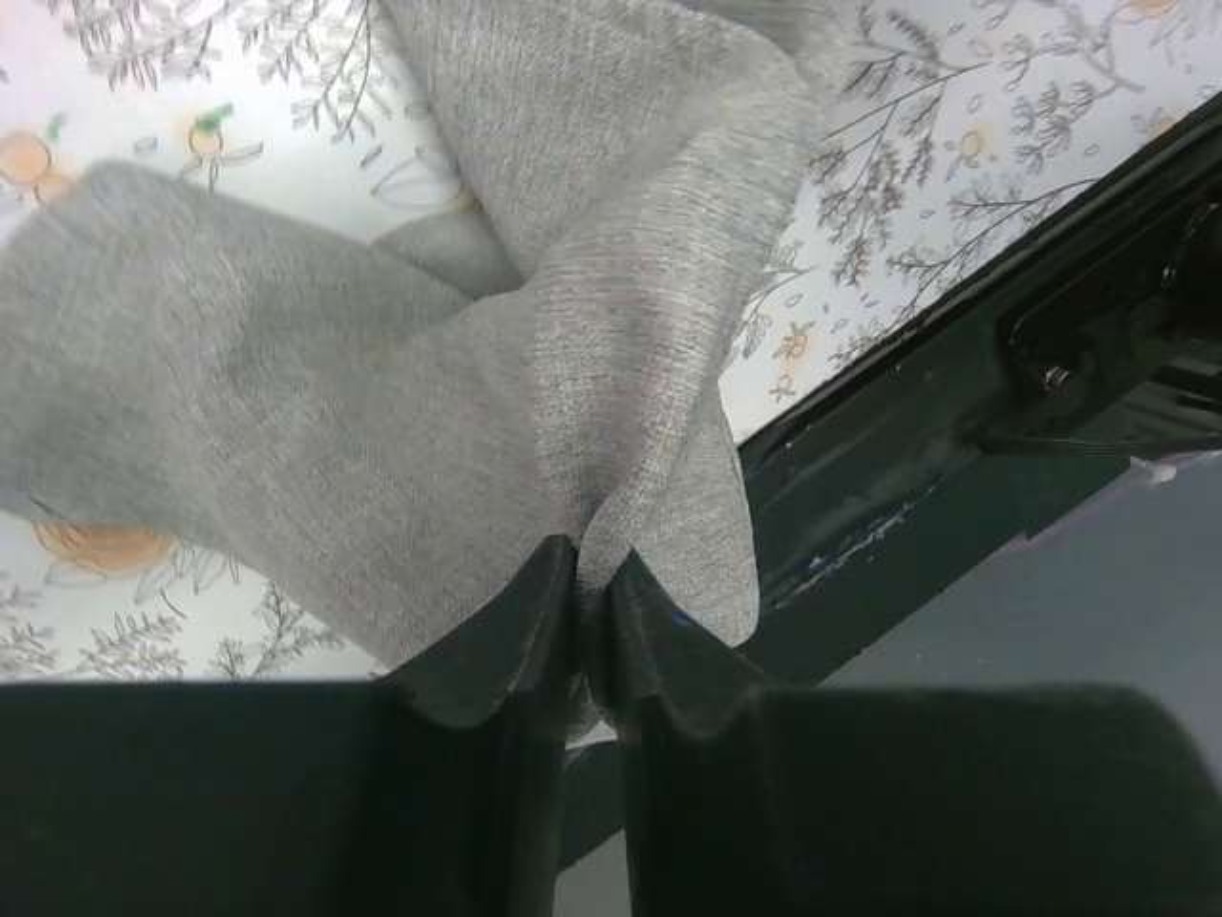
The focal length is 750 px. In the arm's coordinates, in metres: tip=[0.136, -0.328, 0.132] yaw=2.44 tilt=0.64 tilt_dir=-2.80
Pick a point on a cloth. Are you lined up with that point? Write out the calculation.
Cloth: at (298, 400)
Where the gripper would land if lowered vertically: (475, 414)
Gap right in the image ≈ -0.053 m
Gap up in the image ≈ 0.017 m
Image right, in the arm's axes = (cos(yaw), sin(yaw)) = (cos(2.44), sin(2.44)) = (-0.764, 0.645)
Image up, in the arm's axes = (-sin(yaw), cos(yaw)) = (-0.645, -0.764)
Move = gap right * image right + gap up * image up = -0.053 * (-0.764, 0.645) + 0.017 * (-0.645, -0.764) = (0.030, -0.047) m
New position = tip + move = (0.136, -0.328) + (0.030, -0.047) = (0.166, -0.375) m
Distance to move = sqrt(0.030^2 + (-0.047)^2) = 0.056 m
Lined up (within 0.02 m)? 0.056 >= 0.02, so no
